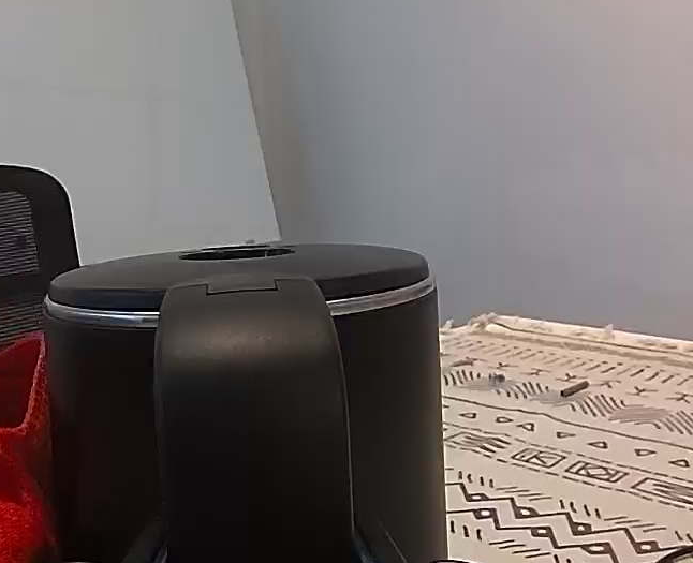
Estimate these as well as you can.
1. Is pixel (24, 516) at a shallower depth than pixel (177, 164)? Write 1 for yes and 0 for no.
1
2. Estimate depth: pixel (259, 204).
roughly 220.5 centimeters
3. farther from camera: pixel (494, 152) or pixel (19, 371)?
pixel (494, 152)
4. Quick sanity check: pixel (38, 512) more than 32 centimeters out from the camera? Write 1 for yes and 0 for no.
0
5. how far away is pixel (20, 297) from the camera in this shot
roughly 100.9 centimeters
